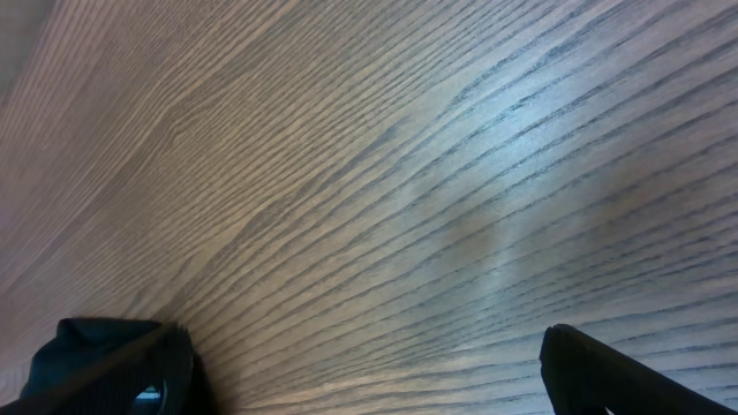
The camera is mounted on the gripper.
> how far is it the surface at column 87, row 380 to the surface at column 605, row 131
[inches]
7.2 in
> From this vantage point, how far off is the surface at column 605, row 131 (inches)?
6.1 in
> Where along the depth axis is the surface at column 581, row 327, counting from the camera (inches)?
6.6 in
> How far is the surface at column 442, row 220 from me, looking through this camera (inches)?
7.5 in
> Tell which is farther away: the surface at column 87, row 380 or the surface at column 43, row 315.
the surface at column 43, row 315
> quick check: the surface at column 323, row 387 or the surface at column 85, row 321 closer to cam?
the surface at column 323, row 387
